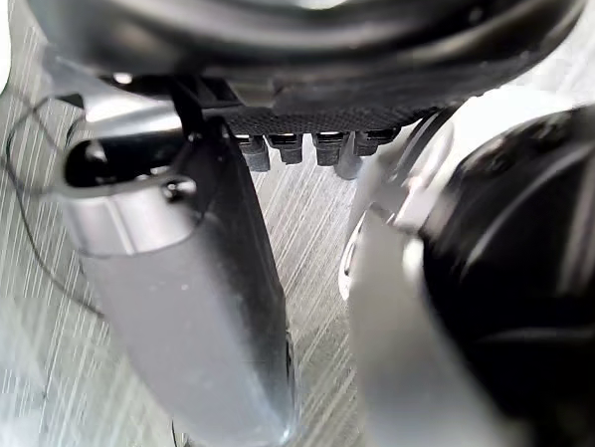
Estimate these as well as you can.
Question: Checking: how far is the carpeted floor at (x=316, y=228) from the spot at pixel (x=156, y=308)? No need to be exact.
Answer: 653 millimetres.

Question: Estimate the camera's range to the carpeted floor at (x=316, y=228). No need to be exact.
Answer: 704 millimetres.

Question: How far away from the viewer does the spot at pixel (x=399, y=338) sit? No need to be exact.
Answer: 73 millimetres.

